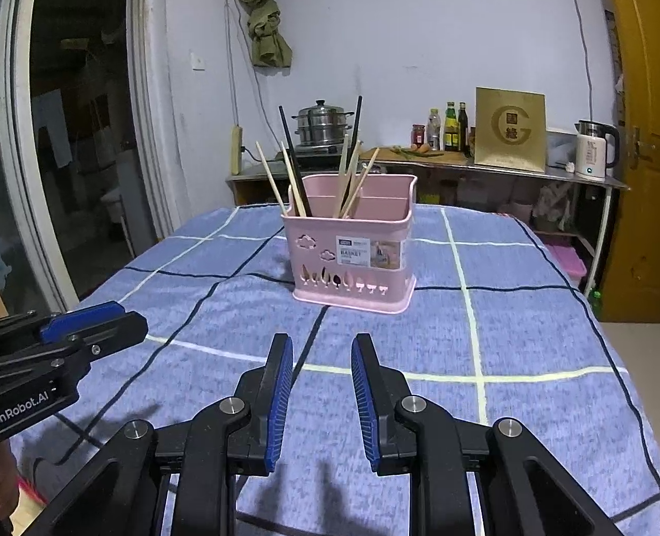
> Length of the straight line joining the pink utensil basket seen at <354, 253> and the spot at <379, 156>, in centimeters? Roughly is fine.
105cm.
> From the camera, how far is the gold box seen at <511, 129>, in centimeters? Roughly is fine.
98cm.
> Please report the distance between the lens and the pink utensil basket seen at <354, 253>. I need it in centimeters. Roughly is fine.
35cm.
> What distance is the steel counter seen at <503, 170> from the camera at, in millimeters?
1036mm.
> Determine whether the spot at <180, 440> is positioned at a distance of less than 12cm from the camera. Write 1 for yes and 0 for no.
1
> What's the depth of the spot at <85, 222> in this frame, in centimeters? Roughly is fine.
283cm.
